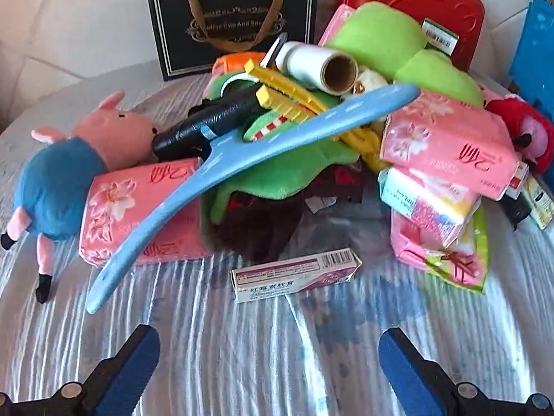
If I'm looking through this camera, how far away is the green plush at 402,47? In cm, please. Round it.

Approx. 23 centimetres

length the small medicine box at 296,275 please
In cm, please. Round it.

Approx. 10 centimetres

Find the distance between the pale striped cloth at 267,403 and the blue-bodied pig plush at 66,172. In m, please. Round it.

Approx. 0.26 metres

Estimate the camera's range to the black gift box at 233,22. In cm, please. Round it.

Approx. 37 centimetres

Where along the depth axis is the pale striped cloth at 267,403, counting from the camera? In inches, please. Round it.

Approx. 8 inches

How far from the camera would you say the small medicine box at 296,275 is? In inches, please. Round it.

Approx. 9 inches

